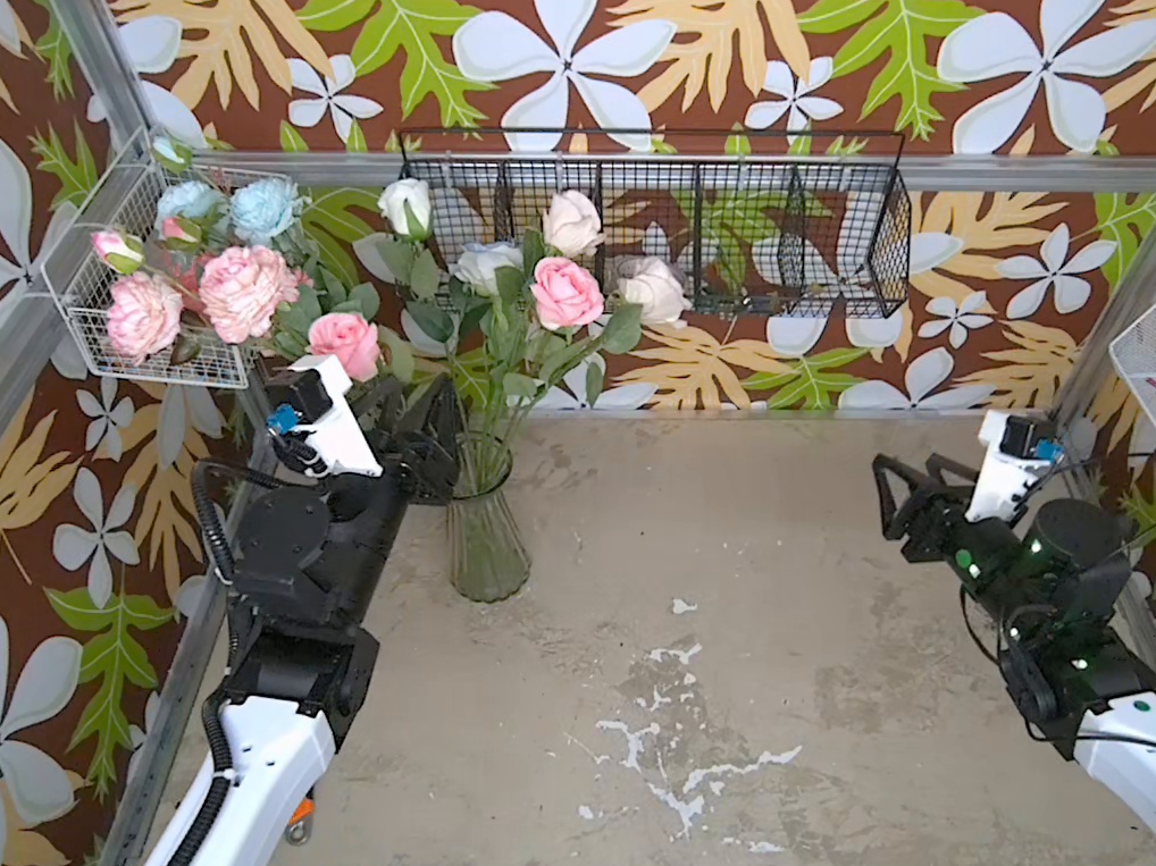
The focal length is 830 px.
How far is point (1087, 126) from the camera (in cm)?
93.0
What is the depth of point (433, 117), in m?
0.919
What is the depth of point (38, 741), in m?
0.770
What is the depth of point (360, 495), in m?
0.605
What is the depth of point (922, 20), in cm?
83.9
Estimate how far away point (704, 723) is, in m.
0.931
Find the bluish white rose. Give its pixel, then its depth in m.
(477, 263), 0.817 m
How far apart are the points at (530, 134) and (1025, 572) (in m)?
0.696
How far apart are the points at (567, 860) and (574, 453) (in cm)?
55.6
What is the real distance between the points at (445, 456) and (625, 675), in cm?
42.7
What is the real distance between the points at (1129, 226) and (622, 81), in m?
0.655
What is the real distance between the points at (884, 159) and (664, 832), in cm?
77.7
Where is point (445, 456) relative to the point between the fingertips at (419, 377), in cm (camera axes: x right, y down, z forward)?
2.7, 6.6, -2.7
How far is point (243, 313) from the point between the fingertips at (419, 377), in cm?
13.7
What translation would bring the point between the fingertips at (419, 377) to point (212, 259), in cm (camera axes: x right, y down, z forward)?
-15.3, -8.7, -3.0
